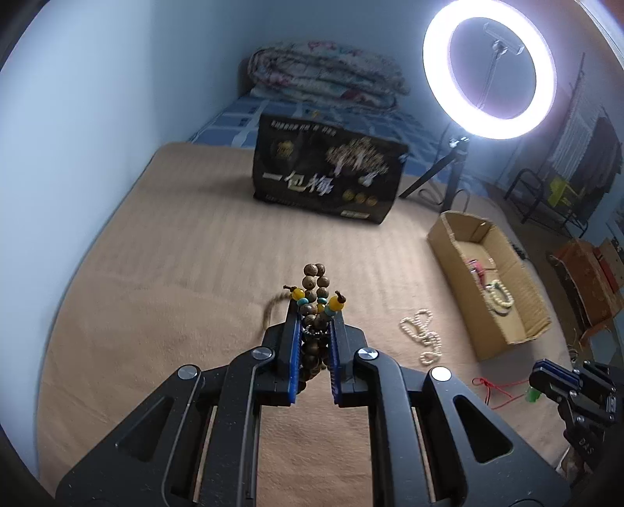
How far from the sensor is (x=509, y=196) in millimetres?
1599

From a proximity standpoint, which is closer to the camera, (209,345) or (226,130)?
(209,345)

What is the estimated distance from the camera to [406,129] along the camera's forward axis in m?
0.999

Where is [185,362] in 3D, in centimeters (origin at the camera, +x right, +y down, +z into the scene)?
(-13.1, 12.0, 20.2)

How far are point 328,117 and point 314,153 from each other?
0.618 m

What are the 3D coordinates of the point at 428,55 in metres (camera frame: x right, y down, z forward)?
(0.171, -0.283, 0.240)

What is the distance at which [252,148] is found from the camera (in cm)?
54.6

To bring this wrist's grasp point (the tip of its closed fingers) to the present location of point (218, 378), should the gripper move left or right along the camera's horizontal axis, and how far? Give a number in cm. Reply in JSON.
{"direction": "left", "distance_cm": 3.0}

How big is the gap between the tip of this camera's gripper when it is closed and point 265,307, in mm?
151

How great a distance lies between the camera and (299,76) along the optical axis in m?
0.850

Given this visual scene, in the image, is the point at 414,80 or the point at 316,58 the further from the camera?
the point at 414,80

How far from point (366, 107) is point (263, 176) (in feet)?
2.888

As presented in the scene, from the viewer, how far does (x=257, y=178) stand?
365mm

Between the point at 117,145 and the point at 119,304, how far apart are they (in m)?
0.277

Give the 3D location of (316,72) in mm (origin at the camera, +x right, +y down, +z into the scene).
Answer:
(17, -753, 841)

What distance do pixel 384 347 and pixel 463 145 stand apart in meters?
0.363

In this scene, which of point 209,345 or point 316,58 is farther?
point 316,58

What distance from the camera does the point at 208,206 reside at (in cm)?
36.2

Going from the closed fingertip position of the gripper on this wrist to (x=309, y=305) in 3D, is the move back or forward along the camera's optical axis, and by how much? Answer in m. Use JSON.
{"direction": "back", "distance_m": 0.023}

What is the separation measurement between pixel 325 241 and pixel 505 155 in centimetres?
218.3

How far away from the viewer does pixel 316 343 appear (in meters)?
0.100

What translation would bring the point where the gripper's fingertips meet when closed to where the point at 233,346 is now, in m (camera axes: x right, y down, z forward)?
(-0.083, 0.071, 0.097)

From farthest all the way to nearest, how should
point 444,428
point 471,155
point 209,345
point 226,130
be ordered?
point 471,155 > point 226,130 > point 209,345 > point 444,428

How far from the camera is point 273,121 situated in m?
0.315

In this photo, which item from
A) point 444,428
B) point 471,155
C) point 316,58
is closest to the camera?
point 444,428

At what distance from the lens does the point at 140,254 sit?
10.72 inches

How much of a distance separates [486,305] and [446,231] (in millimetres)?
142
